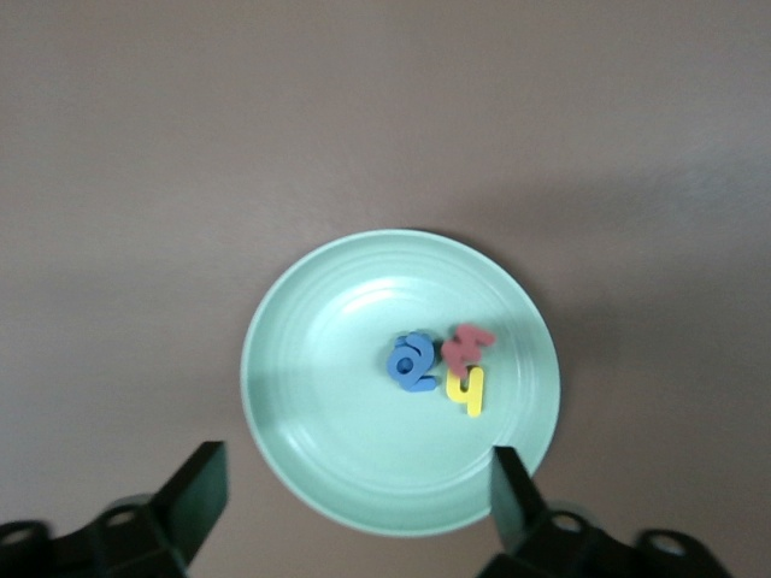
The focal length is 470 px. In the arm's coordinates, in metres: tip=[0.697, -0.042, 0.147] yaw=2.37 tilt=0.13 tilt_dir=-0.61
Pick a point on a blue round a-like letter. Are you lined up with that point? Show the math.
Blue round a-like letter: at (412, 363)
Going straight down, the gripper lands at: (399, 369)
Offset right in the picture ≈ 0.008 m
Offset up in the picture ≈ 0.003 m
Picture right, in the arm's axes = (cos(yaw), sin(yaw)) = (cos(2.37), sin(2.37)) = (-0.717, 0.697)
Picture up, in the arm's axes = (-sin(yaw), cos(yaw)) = (-0.697, -0.717)
Move = offset right × picture right + offset up × picture up = 0.008 × (-0.717, 0.697) + 0.003 × (-0.697, -0.717) = (-0.008, 0.003) m
Target = tip + move = (0.697, -0.042) + (-0.008, 0.003) = (0.689, -0.039) m
Distance to move = √((-0.008)² + 0.003²) = 0.009 m
Lined up (within 0.02 m)? 0.009 < 0.02, so yes
